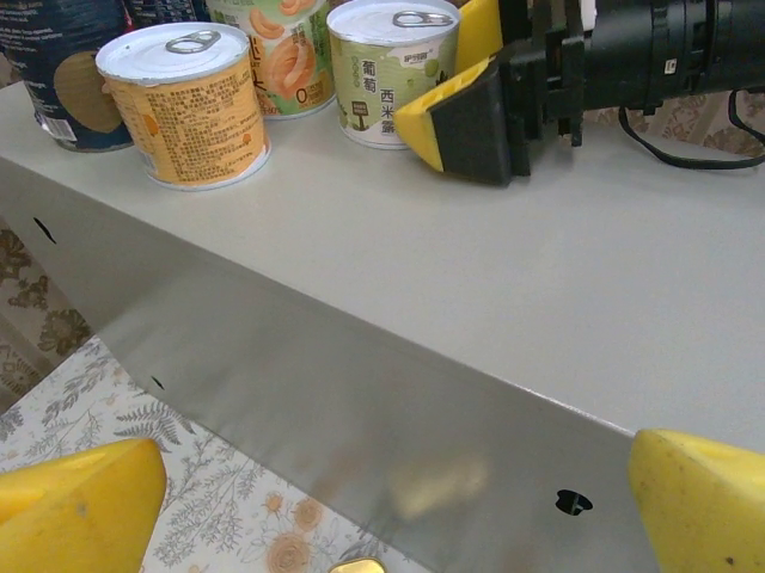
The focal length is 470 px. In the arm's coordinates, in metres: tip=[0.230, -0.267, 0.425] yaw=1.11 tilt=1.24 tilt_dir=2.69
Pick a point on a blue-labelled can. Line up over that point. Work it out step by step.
Blue-labelled can: pixel (51, 38)
Going straight down, the gripper lands at: (401, 547)
Error right in the image ≈ -0.172 m
Error up in the image ≈ 0.214 m
Image right, in the arm's axes = (cos(yaw), sin(yaw)) = (cos(1.11), sin(1.11)) = (0.445, 0.896)
Image up, in the arm's axes = (-sin(yaw), cos(yaw)) = (-0.896, 0.445)
Move = error right × image right + error up × image up = -0.172 × (0.445, 0.896) + 0.214 × (-0.896, 0.445) = (-0.268, -0.059) m
Target = tip + move = (0.230, -0.267) + (-0.268, -0.059) = (-0.038, -0.326) m
Length of the move = √((-0.268)² + (-0.059)²) = 0.274 m
Already lined up (within 0.02 m)? 0.274 ≥ 0.02, so no
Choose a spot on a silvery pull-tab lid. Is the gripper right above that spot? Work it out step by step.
Silvery pull-tab lid: pixel (195, 42)
Going straight down, the gripper lands at: (401, 547)
Error right in the image ≈ -0.104 m
Error up in the image ≈ 0.225 m
Image right, in the arm's axes = (cos(yaw), sin(yaw)) = (cos(1.11), sin(1.11)) = (0.445, 0.896)
Image up, in the arm's axes = (-sin(yaw), cos(yaw)) = (-0.896, 0.445)
Move = error right × image right + error up × image up = -0.104 × (0.445, 0.896) + 0.225 × (-0.896, 0.445) = (-0.248, 0.007) m
Target = tip + move = (0.230, -0.267) + (-0.248, 0.007) = (-0.018, -0.260) m
Length of the move = √((-0.248)² + 0.007²) = 0.248 m
Lined up (within 0.02 m)? 0.248 ≥ 0.02, so no
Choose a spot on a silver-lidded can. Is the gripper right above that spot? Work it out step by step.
Silver-lidded can: pixel (395, 47)
Going straight down, the gripper lands at: (401, 547)
Error right in the image ≈ 0.002 m
Error up in the image ≈ 0.214 m
Image right, in the arm's axes = (cos(yaw), sin(yaw)) = (cos(1.11), sin(1.11)) = (0.445, 0.896)
Image up, in the arm's axes = (-sin(yaw), cos(yaw)) = (-0.896, 0.445)
Move = error right × image right + error up × image up = 0.002 × (0.445, 0.896) + 0.214 × (-0.896, 0.445) = (-0.191, 0.097) m
Target = tip + move = (0.230, -0.267) + (-0.191, 0.097) = (0.039, -0.170) m
Length of the move = √((-0.191)² + 0.097²) = 0.214 m
Lined up (within 0.02 m)? 0.214 ≥ 0.02, so no
